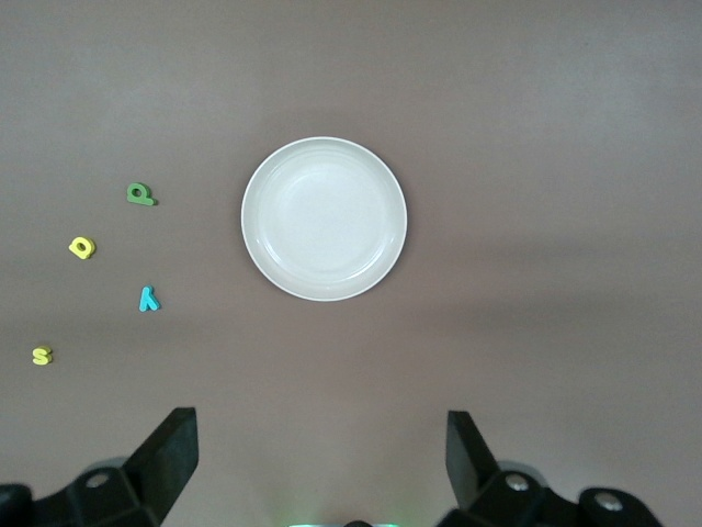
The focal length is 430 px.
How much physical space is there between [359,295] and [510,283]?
199mm

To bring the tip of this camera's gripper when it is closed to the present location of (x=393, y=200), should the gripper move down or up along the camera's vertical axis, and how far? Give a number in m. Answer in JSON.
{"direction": "up", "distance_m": 0.138}

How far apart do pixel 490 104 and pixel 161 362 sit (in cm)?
54.3

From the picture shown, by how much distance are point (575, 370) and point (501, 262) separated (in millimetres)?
194

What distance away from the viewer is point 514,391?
594 mm

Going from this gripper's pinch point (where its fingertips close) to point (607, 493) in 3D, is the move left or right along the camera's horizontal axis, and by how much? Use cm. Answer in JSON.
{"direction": "right", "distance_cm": 7.0}

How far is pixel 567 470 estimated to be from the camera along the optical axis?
0.63 m

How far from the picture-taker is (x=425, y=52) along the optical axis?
1.591 feet

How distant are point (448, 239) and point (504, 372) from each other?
0.21m

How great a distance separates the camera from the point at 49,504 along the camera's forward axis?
104 millimetres

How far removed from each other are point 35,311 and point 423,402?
54.3 centimetres

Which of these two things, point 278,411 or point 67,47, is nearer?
point 67,47

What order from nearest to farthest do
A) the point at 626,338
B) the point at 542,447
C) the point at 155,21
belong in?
the point at 155,21
the point at 626,338
the point at 542,447

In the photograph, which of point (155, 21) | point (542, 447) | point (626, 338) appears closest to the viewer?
point (155, 21)

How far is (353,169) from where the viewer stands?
20.12 inches

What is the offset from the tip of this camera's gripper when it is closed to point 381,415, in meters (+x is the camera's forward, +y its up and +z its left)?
(0.440, -0.154, -0.050)

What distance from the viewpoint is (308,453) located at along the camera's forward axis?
62.0 centimetres

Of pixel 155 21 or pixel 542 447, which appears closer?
pixel 155 21

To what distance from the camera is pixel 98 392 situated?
1.950 ft

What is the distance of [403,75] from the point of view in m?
0.49

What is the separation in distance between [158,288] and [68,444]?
0.29m

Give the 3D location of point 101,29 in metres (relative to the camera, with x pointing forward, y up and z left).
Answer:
(0.478, 0.268, 0.287)

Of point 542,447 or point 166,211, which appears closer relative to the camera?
point 166,211

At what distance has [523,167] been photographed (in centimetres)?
51.8

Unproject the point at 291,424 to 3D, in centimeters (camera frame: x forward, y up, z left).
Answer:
(60.8, -22.8, 9.0)

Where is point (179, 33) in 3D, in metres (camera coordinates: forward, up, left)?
(0.479, 0.264, 0.199)

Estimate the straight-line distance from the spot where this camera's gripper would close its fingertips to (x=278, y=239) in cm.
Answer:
38.9
